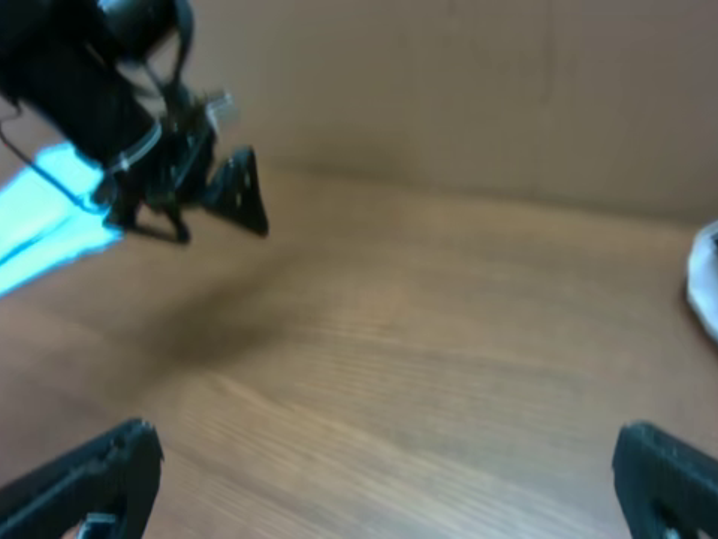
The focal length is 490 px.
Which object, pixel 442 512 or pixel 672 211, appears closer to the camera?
pixel 442 512

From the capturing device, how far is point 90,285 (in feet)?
2.080

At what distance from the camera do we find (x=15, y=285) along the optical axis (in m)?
0.657

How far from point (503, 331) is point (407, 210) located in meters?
0.233

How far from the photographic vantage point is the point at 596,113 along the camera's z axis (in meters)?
0.516

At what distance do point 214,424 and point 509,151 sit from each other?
0.456 meters

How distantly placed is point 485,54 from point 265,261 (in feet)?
1.159

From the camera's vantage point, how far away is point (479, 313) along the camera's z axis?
0.502m

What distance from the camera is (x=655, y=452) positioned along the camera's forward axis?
0.079 m

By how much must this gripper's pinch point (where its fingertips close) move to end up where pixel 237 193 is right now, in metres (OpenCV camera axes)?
(-0.100, -0.094, 0.291)

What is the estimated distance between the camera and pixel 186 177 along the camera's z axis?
1.164 feet

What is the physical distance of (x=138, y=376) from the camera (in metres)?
0.512

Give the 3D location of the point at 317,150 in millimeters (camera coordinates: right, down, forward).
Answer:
(-62, -182, 745)

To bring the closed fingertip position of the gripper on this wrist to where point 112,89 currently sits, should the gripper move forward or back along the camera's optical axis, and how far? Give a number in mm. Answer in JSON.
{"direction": "forward", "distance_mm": 234}

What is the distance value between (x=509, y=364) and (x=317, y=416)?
0.184 meters

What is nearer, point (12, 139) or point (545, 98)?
point (545, 98)

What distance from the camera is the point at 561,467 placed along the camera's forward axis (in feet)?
1.229

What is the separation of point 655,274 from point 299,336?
38.5cm

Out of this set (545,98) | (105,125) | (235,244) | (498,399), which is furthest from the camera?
(235,244)

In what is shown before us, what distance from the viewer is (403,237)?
2.000 feet

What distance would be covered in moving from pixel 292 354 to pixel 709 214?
0.502m

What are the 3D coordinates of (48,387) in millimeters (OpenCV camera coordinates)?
(-323, 123, 521)

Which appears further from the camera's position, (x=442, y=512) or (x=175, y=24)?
(x=442, y=512)

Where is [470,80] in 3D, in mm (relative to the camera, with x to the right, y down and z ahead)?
(129, -219, 554)

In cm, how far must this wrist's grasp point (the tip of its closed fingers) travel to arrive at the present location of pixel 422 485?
32.3

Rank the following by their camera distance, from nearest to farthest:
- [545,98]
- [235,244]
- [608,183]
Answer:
[545,98], [608,183], [235,244]

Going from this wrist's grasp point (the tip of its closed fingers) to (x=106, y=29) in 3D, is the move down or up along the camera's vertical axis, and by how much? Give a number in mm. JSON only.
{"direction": "up", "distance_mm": 187}
